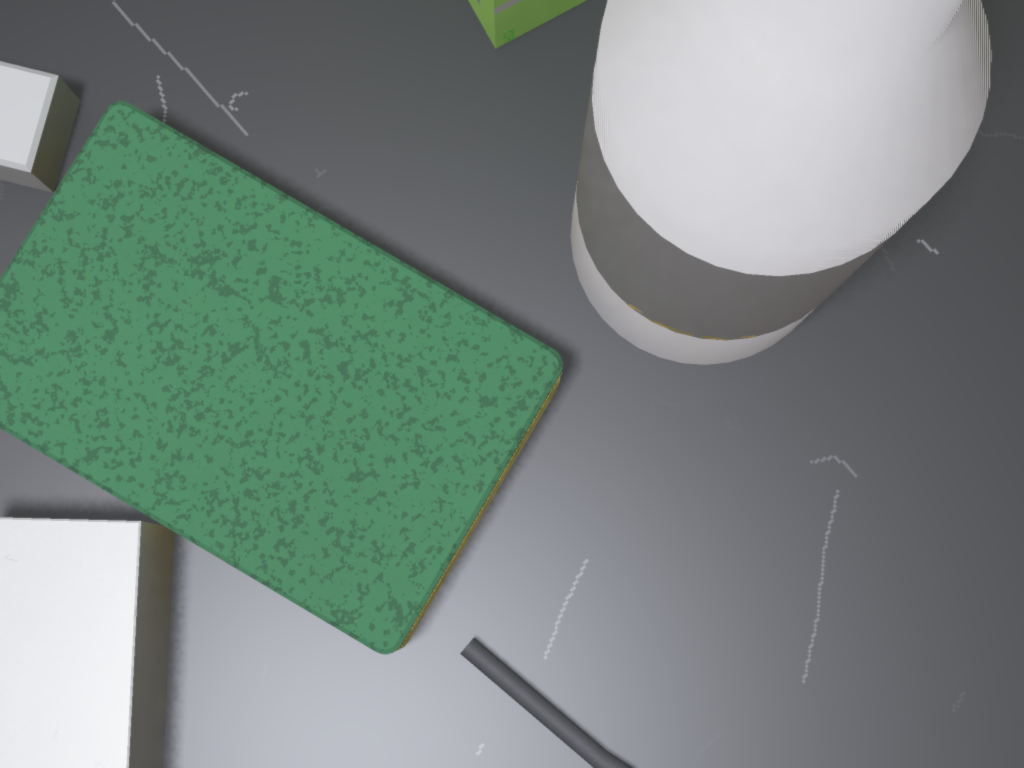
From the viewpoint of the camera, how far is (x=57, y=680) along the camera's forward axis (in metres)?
0.36

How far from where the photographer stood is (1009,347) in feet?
1.35

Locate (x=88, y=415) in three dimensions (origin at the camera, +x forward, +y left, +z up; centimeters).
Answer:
(37.8, 8.8, -0.7)

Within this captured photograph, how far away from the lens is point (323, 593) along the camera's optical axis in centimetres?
37.3

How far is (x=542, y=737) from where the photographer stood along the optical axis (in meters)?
0.40

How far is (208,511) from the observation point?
37.5cm

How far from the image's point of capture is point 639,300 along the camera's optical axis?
0.36m

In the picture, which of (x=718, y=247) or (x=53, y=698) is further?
(x=53, y=698)

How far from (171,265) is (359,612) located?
83mm

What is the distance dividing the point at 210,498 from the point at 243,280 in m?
0.05

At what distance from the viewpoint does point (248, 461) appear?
37.6 centimetres

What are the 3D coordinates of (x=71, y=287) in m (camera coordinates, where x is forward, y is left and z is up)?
(0.381, 0.093, 0.020)

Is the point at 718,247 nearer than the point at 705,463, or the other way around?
the point at 718,247

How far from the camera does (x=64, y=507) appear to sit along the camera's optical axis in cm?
40.7

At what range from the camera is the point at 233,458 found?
0.38m

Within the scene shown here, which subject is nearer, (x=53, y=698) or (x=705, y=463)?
(x=53, y=698)

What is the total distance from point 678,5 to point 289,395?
156 mm

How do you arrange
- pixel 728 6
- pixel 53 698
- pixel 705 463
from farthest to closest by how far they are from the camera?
pixel 705 463 > pixel 53 698 > pixel 728 6

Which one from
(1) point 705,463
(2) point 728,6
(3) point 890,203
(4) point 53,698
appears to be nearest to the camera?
(2) point 728,6

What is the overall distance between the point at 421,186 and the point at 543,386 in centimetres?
6.5

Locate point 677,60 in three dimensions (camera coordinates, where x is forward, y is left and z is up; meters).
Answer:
(0.253, -0.023, 0.045)

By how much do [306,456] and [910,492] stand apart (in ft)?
0.45
